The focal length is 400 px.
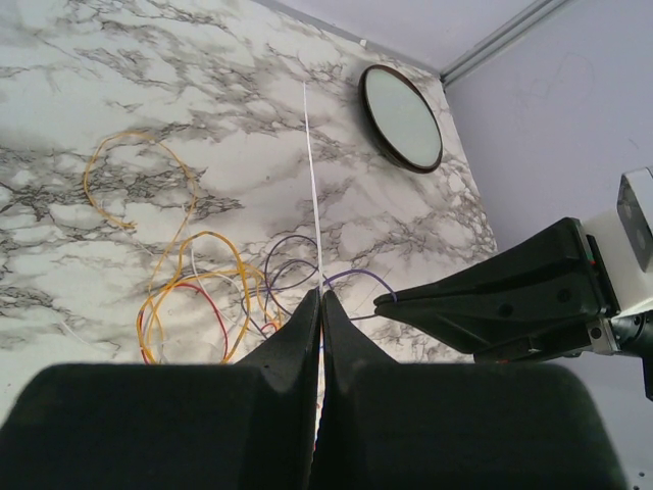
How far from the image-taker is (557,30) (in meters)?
0.772

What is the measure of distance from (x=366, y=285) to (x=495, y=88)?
60.8 cm

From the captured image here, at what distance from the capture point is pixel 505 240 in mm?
864

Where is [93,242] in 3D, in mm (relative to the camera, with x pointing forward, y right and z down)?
(341, -200, -3)

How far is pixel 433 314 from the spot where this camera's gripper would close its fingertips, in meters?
0.138

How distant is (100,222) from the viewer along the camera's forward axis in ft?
1.145

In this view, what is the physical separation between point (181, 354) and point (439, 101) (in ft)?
2.402

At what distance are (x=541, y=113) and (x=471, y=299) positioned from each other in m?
0.717

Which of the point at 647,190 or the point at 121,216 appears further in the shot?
the point at 121,216

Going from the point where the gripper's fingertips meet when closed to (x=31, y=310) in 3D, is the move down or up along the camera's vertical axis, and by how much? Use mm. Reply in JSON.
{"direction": "down", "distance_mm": 31}

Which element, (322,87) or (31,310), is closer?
(31,310)

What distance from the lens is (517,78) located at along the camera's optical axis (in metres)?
0.830

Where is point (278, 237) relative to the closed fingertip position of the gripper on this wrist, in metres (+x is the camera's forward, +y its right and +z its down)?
(0.316, -0.050, -0.029)

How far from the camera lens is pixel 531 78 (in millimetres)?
812

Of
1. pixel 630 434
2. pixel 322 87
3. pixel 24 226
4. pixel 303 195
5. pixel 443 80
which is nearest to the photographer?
pixel 24 226

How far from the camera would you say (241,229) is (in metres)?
0.438

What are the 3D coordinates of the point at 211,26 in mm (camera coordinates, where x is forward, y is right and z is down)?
(503, -145, -280)

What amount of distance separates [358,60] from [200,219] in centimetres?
45.0

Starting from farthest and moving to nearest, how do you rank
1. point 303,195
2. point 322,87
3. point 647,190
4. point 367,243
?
point 322,87 → point 367,243 → point 303,195 → point 647,190

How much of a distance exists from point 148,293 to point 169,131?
0.175 meters

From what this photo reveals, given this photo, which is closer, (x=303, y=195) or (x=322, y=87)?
(x=303, y=195)

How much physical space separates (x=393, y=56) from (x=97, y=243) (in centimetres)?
67.9

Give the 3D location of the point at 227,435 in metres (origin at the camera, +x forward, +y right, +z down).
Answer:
(0.030, -0.008, 0.014)

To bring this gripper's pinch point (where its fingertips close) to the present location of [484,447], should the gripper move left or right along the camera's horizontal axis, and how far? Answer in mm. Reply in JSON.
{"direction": "right", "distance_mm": 18}

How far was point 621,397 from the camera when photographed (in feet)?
2.350

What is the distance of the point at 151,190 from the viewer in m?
0.387

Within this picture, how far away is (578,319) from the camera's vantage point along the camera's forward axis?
0.213m
